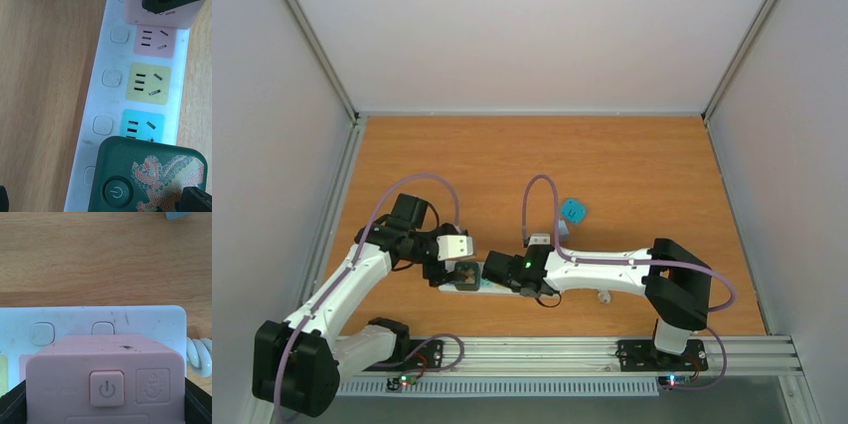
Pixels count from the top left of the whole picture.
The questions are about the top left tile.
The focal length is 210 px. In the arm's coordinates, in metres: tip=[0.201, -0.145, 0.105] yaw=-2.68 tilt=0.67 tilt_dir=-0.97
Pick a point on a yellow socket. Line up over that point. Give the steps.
Yellow socket: pixel (148, 83)
Spot straight below the gripper: (96, 194)
Error right in the image ≈ 0.037 m
Error up in the image ≈ 0.083 m
Image right, in the arm's axes = (cos(yaw), sin(yaw)) = (cos(-2.68), sin(-2.68)) = (-0.895, -0.445)
Image up, in the arm's axes = (-sin(yaw), cos(yaw)) = (0.445, -0.895)
Move = error right · image right + error up · image up = 0.037 · (-0.895, -0.445) + 0.083 · (0.445, -0.895) = (0.004, -0.091) m
New position = tip + move = (0.201, -0.145) + (0.004, -0.091) = (0.205, -0.236) m
Distance to move = √(0.004² + (-0.091)²) = 0.091 m
Lined up to begin with (within 0.02 m)? 0.091 ≥ 0.02, so no
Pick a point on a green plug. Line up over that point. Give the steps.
Green plug: pixel (147, 200)
Spot straight below the gripper: (96, 194)
Error right in the image ≈ 0.025 m
Error up in the image ≈ -0.001 m
Image right, in the arm's axes = (cos(yaw), sin(yaw)) = (cos(-2.68), sin(-2.68)) = (-0.895, -0.445)
Image up, in the arm's axes = (-sin(yaw), cos(yaw)) = (0.445, -0.895)
Move = error right · image right + error up · image up = 0.025 · (-0.895, -0.445) + (-0.001) · (0.445, -0.895) = (-0.023, -0.010) m
New position = tip + move = (0.201, -0.145) + (-0.023, -0.010) = (0.178, -0.155) m
Distance to move = √((-0.023)² + (-0.010)²) = 0.025 m
Lined up to begin with (within 0.02 m)? 0.025 ≥ 0.02, so no
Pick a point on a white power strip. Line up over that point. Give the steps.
White power strip: pixel (94, 93)
Spot straight below the gripper: (96, 194)
Error right in the image ≈ -0.008 m
Error up in the image ≈ 0.076 m
Image right, in the arm's axes = (cos(yaw), sin(yaw)) = (cos(-2.68), sin(-2.68)) = (-0.895, -0.445)
Image up, in the arm's axes = (-sin(yaw), cos(yaw)) = (0.445, -0.895)
Move = error right · image right + error up · image up = -0.008 · (-0.895, -0.445) + 0.076 · (0.445, -0.895) = (0.041, -0.064) m
New position = tip + move = (0.201, -0.145) + (0.041, -0.064) = (0.242, -0.209) m
Distance to move = √(0.041² + (-0.064)²) = 0.076 m
Lined up to begin with (within 0.02 m)? 0.076 ≥ 0.02, so no
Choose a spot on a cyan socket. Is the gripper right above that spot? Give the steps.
Cyan socket: pixel (142, 125)
Spot straight below the gripper: (96, 194)
Error right in the image ≈ 0.030 m
Error up in the image ≈ 0.047 m
Image right, in the arm's axes = (cos(yaw), sin(yaw)) = (cos(-2.68), sin(-2.68)) = (-0.895, -0.445)
Image up, in the arm's axes = (-sin(yaw), cos(yaw)) = (0.445, -0.895)
Move = error right · image right + error up · image up = 0.030 · (-0.895, -0.445) + 0.047 · (0.445, -0.895) = (-0.006, -0.055) m
New position = tip + move = (0.201, -0.145) + (-0.006, -0.055) = (0.195, -0.200) m
Distance to move = √((-0.006)² + (-0.055)²) = 0.055 m
Lined up (within 0.02 m)? 0.055 ≥ 0.02, so no
